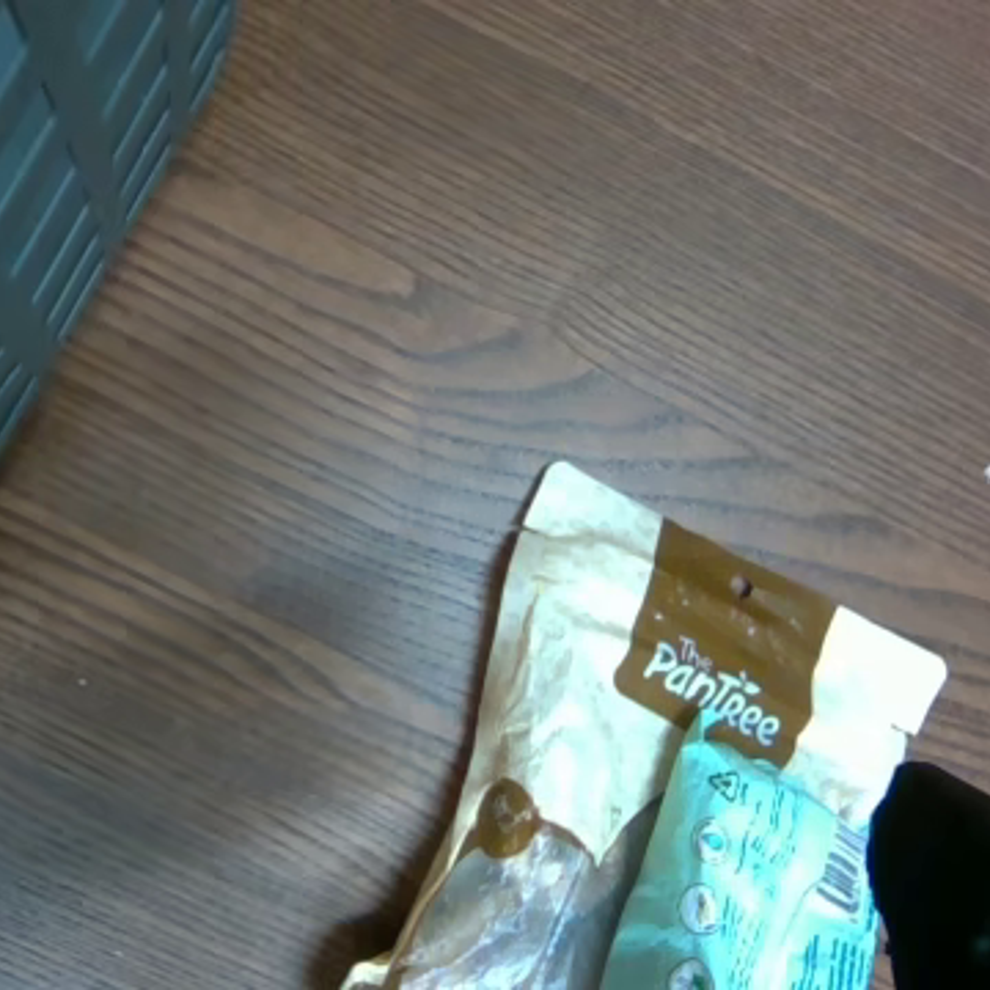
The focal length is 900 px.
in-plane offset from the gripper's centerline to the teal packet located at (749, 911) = Right: 100 mm, down: 143 mm.
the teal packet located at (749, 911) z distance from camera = 250 mm.
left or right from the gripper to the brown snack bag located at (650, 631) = Right.
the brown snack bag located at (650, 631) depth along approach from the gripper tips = 163 mm.
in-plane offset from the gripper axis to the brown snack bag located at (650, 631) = Right: 80 mm, down: 89 mm.
